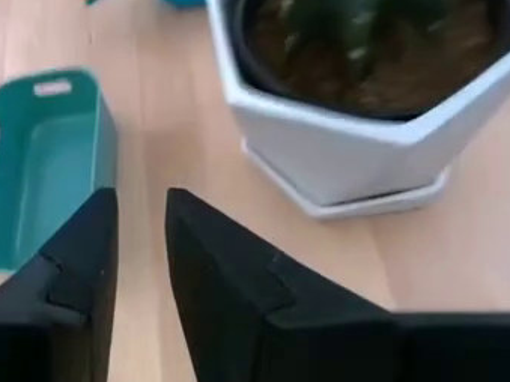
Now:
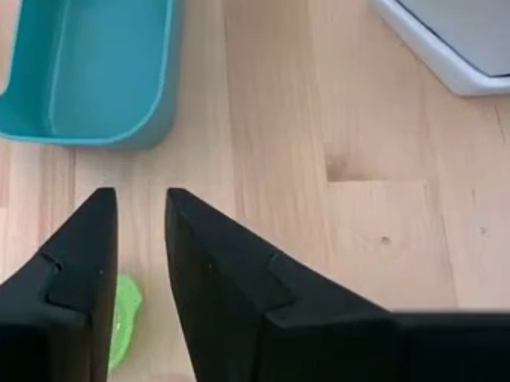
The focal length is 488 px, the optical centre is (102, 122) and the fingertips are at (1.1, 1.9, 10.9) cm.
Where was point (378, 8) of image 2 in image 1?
[250, 159]
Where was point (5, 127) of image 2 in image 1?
out of view
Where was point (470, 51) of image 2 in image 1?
[308, 189]
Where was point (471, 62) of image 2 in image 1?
[307, 197]
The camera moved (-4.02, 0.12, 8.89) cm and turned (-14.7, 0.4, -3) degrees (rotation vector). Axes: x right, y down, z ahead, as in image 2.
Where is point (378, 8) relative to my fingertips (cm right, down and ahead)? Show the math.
Same point in image 1: (250, 159)
Lens distortion: small
With the camera's turn undone = (250, 159) rotated by (14.7, -0.4, 3) degrees = (249, 41)
Shift in x = 249 - 378 = -129 px
Pixels from centre = 249 - 102 = 147 px
Depth = (focal length * move right - pixels from centre * move ahead) / shift = (488 * (-4.02) - 147 * 8.89) / (-129) = (-1961.76 - 1306.83) / (-129) = -3268.59 / (-129) = 25.3 cm
Right of the camera = (x - centre x) * depth / focal length = (378 - 102) * 25.3 / 488 = 14.3 cm
Down from the camera = (y - centre y) * depth / focal length = (8 - 122) * 25.3 / 488 = -5.9 cm
From the fingertips = (right, down, depth) - fingertips = (14.3, -5.9, 25.3) - (1.1, 1.9, 10.9) = (13.2, -7.8, 14.4) cm
Would the fingertips close on that exact spot? no
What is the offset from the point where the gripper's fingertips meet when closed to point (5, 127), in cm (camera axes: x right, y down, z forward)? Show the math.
Same point in image 1: out of view, so can't triangulate
Depth by eye ~ 27.1 cm
Right of the camera = (x - centre x) * depth / focal length = (5 - 102) * 27.1 / 488 = -5.4 cm
Down from the camera = (y - centre y) * depth / focal length = (127 - 122) * 27.1 / 488 = 0.3 cm
From the fingertips = (right, down, depth) - fingertips = (-5.4, 0.3, 27.1) - (1.1, 1.9, 10.9) = (-6.5, -1.6, 16.2) cm
Would the fingertips close on that exact spot? no
